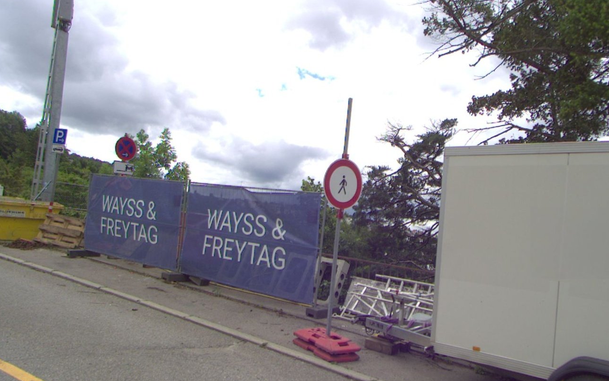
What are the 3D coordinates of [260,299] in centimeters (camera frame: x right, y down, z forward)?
(-81, 193, 858)

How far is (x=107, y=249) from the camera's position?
36.6ft

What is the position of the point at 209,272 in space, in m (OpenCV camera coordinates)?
(-1.82, 1.51, 9.05)

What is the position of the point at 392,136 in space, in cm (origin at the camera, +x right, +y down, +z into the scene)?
(215, -126, 1141)

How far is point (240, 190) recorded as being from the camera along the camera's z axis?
347 inches

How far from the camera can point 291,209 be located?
7.90 meters

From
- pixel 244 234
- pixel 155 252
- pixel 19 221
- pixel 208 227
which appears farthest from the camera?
pixel 19 221

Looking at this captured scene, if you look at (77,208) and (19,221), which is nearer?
(19,221)

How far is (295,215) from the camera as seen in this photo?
7.86m

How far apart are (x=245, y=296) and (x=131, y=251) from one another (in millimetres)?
3371

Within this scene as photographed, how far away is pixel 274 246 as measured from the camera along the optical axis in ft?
26.6

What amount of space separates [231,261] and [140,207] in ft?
9.70

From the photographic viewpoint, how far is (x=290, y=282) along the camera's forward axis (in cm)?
782

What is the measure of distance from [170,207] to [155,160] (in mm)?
7134

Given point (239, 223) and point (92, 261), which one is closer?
point (239, 223)

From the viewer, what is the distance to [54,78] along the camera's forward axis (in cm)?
1724

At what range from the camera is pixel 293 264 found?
25.8 ft

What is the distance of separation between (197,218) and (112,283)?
6.28 ft

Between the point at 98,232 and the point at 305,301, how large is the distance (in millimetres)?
6199

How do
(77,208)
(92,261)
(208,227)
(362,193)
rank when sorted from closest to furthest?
(362,193) < (208,227) < (92,261) < (77,208)

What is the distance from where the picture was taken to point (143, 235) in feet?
33.9

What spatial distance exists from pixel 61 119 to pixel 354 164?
48.9ft

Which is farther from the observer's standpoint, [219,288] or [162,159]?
[162,159]
